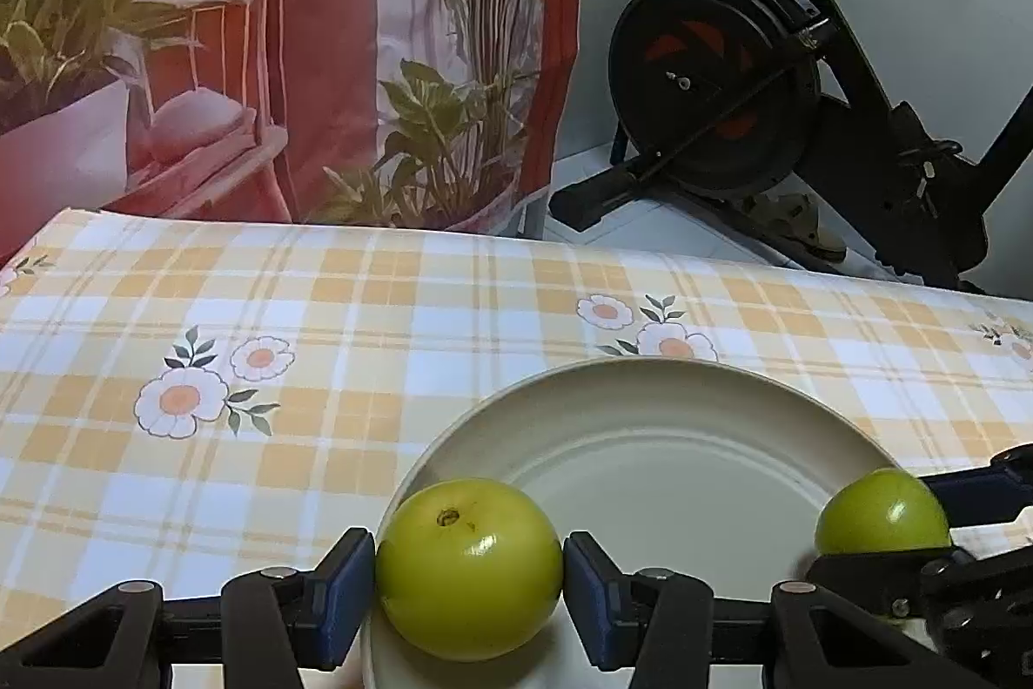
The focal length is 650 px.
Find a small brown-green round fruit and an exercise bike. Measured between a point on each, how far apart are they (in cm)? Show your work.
Small brown-green round fruit: at (466, 553), depth ~ 14.0 cm
Exercise bike: at (722, 109), depth ~ 111.4 cm
Gap in the image plane ~ 77.2 cm
Depth gap = 111.4 - 14.0 = 97.4 cm
Distance = sqrt(gap in the image plane**2 + depth gap**2) = sqrt(77.2**2 + 97.4**2) = 124.3 cm
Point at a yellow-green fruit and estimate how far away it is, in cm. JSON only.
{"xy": [887, 509], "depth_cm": 16.3}
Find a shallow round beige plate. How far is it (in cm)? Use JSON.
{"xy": [707, 470], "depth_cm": 22.4}
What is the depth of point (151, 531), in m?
0.202
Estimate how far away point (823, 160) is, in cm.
105.1
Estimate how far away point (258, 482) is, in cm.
22.1
